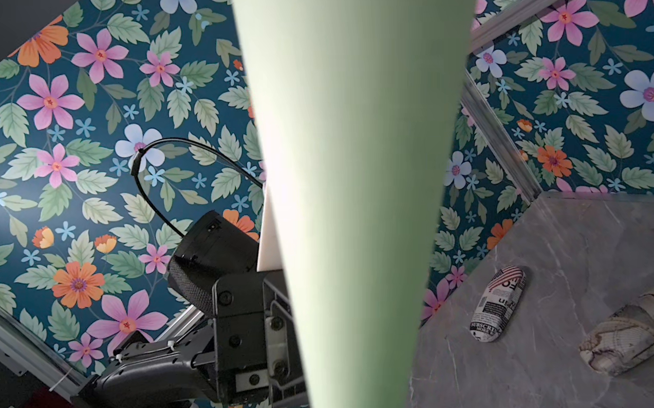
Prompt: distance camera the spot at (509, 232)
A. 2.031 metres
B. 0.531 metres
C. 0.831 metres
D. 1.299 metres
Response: C

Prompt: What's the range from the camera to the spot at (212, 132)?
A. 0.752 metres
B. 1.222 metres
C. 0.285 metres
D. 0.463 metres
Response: A

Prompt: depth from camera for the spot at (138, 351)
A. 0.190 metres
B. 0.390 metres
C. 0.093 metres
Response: B

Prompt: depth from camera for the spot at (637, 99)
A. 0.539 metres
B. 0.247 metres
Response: A

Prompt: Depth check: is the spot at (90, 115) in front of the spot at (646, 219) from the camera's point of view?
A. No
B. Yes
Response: A

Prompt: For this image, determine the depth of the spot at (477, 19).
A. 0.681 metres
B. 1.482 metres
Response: A

